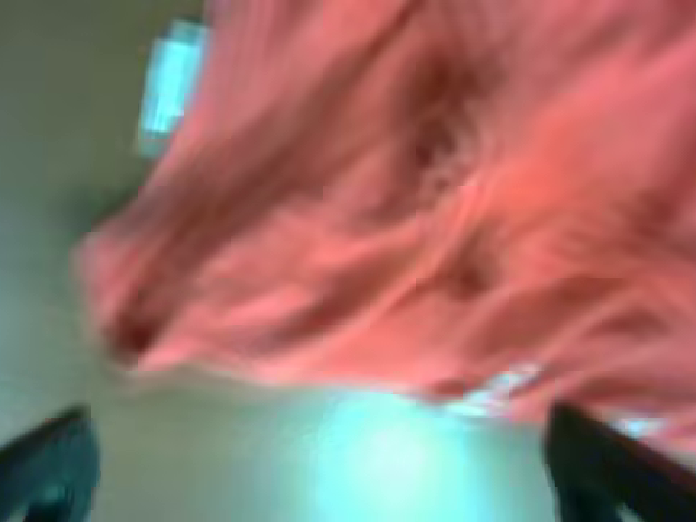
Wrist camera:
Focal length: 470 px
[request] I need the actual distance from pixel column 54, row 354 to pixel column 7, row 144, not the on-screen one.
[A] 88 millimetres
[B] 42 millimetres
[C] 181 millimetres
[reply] [A]
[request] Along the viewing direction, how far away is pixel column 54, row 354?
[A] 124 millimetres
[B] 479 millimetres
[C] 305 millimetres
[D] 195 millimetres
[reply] [D]
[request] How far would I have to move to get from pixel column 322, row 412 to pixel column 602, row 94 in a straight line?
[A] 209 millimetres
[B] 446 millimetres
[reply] [A]
